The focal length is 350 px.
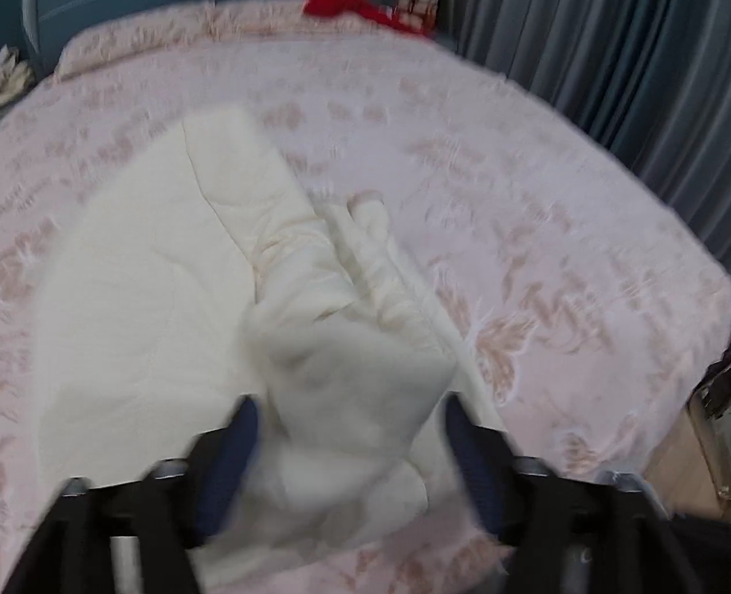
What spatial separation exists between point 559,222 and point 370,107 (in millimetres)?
402

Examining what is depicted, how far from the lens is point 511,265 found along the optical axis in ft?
1.20

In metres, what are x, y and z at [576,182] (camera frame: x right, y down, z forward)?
(0.401, -0.219, 0.562)

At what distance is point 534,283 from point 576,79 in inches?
53.98

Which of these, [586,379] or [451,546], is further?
[586,379]

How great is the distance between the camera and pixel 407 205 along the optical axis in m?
0.41

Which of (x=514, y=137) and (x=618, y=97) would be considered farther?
(x=618, y=97)

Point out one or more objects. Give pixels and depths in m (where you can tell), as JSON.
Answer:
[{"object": "pink butterfly-patterned bedspread", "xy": [550, 232], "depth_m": 0.428}, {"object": "red cloth", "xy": [344, 0]}]

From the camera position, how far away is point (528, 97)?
0.93 meters

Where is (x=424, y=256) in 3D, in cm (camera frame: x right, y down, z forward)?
(6.0, -4.1, 35.5)

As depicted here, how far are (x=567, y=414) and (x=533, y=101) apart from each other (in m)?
1.04

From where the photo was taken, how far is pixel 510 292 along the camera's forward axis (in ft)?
1.11

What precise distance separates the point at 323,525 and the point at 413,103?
74.0 cm

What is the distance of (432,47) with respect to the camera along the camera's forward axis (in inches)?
47.58

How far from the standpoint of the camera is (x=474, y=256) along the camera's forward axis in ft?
1.20

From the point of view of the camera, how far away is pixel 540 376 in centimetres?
27.8

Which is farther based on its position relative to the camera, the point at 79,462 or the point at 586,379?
the point at 586,379

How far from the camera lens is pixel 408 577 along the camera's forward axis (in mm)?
176
